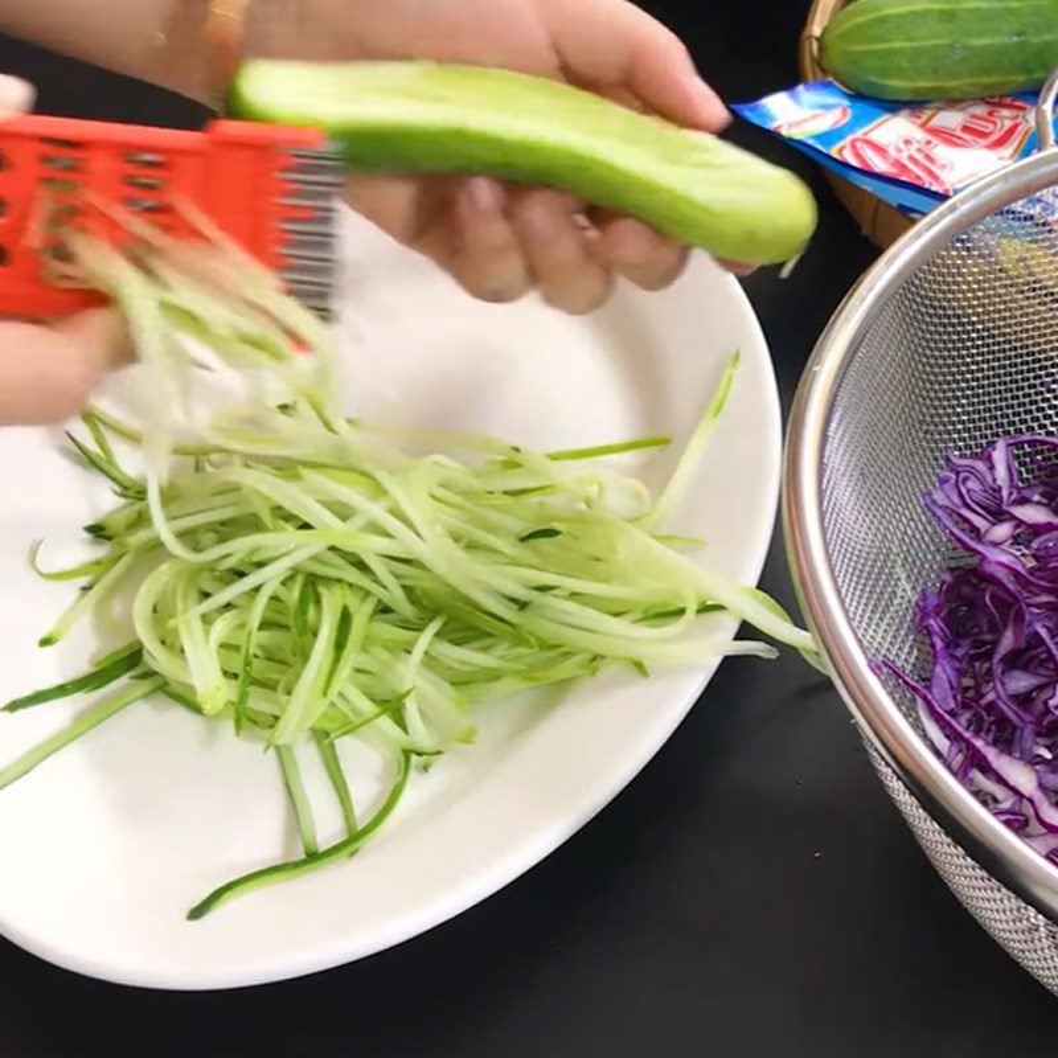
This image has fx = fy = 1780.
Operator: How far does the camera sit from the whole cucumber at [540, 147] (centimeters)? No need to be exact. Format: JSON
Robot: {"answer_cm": 49}
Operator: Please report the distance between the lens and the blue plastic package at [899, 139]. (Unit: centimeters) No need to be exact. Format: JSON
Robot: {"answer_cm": 62}
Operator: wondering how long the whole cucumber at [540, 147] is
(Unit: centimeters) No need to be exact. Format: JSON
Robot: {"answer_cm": 16}
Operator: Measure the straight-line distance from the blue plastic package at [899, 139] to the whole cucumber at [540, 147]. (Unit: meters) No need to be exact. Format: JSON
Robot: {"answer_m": 0.18}
